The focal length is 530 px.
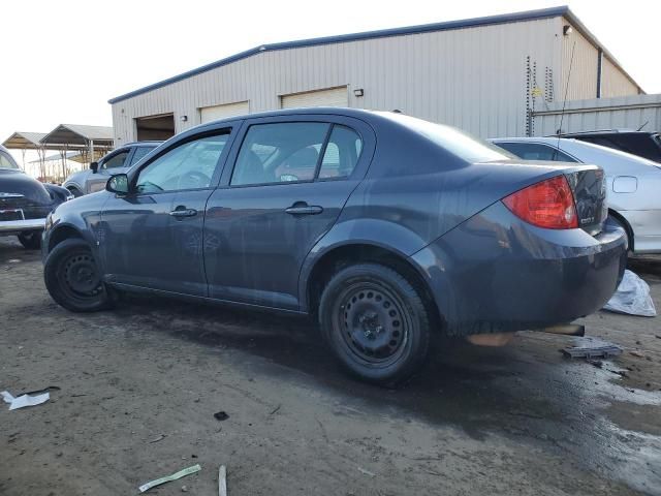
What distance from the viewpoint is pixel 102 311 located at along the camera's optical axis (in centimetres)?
486

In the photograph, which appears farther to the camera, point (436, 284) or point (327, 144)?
point (327, 144)

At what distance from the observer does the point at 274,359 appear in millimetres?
3652

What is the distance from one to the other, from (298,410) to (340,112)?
6.07 feet

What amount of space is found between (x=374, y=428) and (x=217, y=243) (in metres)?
1.71

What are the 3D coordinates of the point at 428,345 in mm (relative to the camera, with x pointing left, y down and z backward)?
(-543, 543, -2922)

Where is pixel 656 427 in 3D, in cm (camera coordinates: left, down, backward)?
(-168, 92, -270)

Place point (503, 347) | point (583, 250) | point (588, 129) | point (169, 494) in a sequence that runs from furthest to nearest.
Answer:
1. point (588, 129)
2. point (503, 347)
3. point (583, 250)
4. point (169, 494)

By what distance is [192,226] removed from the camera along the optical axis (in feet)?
12.4

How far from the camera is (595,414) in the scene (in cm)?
284

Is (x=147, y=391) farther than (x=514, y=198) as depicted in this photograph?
Yes

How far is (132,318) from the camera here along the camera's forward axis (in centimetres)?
463

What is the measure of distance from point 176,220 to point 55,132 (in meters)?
27.4

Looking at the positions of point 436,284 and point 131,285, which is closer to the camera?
point 436,284

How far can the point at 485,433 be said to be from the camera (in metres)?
2.63

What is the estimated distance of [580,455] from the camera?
2.43 meters

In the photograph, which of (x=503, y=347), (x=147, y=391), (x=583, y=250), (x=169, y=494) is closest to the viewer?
(x=169, y=494)

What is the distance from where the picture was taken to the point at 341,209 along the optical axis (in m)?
3.09

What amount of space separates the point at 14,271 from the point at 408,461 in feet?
21.8

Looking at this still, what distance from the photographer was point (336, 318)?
3.23 m

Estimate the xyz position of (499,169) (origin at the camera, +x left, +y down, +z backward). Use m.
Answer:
(-0.89, -0.41, -2.78)

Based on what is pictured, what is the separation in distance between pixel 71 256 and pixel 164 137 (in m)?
21.9

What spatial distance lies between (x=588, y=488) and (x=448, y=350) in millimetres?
1663
